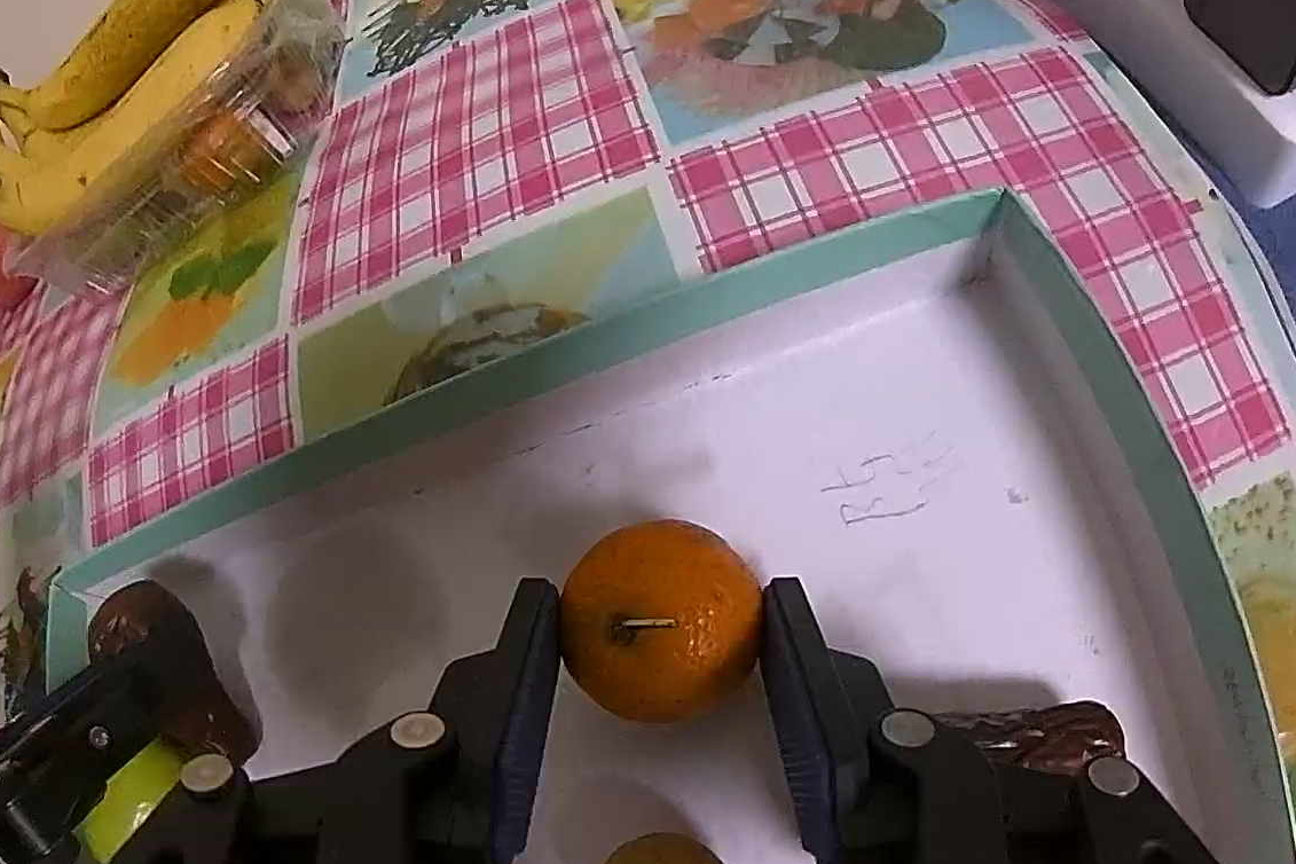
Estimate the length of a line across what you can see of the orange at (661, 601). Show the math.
True size ~ 3.4 cm
Endpoints: (661, 520), (661, 722)
Size in pixels = 722 - 520 = 202 px
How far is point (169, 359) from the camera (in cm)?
21.6
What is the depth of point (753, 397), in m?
0.150
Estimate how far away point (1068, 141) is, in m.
0.147
